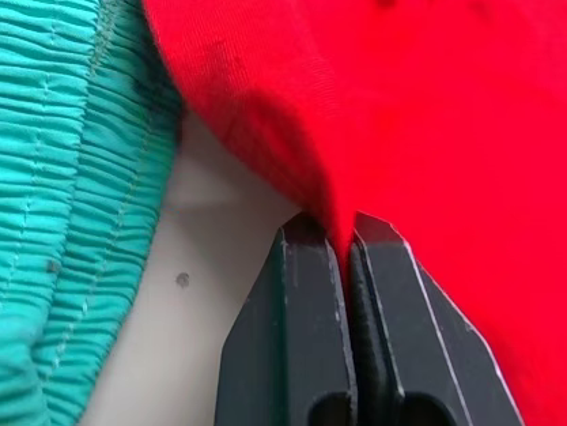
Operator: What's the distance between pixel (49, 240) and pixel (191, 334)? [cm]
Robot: I'd say 3.2 cm.
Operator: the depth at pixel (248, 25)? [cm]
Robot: The camera is 8.9 cm from pixel (248, 25).
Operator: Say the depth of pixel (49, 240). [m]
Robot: Its depth is about 0.081 m.
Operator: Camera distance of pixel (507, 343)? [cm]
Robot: Depth: 8.9 cm.
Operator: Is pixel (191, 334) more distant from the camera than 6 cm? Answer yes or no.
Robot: yes
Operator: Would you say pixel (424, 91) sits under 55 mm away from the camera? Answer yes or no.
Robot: no
